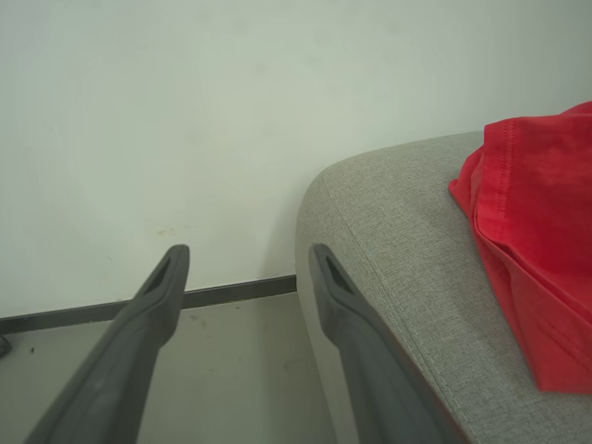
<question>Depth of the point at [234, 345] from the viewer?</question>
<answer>58.1cm</answer>
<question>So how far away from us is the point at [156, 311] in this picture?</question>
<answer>7.5cm</answer>
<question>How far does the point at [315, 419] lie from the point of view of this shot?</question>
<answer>46.3cm</answer>
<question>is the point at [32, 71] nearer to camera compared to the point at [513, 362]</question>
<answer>no</answer>
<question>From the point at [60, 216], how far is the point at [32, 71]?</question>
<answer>23.8cm</answer>
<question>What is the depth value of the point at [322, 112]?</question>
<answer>48.1cm</answer>
